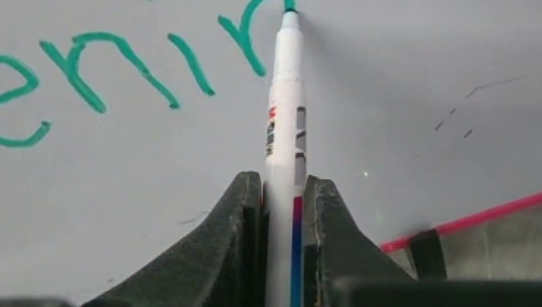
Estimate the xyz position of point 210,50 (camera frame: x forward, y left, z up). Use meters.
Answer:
(0.190, 0.018, 0.031)

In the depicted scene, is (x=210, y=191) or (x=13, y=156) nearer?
(x=13, y=156)

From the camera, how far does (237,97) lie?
203mm

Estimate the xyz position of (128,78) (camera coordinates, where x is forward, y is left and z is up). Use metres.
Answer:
(0.193, 0.042, 0.023)

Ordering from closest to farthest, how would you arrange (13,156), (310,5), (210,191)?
(310,5) < (13,156) < (210,191)

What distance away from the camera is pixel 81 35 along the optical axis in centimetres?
18.1

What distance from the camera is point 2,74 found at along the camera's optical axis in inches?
7.38

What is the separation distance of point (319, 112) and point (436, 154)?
0.168ft

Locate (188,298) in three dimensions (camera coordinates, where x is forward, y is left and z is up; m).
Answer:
(0.085, 0.010, -0.019)

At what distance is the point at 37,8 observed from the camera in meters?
0.174

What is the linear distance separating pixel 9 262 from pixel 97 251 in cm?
3.1

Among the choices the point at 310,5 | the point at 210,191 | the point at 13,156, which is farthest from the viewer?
the point at 210,191

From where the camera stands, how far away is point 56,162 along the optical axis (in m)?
0.213

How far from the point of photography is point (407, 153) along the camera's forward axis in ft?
0.753

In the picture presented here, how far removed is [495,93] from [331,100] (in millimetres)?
58

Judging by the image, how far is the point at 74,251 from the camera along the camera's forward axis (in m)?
0.243

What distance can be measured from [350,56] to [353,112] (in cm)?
2.4

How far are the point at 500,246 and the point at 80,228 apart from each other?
18.5 centimetres

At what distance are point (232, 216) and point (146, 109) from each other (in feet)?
0.294

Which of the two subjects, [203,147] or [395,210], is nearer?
[203,147]

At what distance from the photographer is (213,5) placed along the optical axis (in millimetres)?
179

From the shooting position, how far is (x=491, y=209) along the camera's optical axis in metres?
0.257
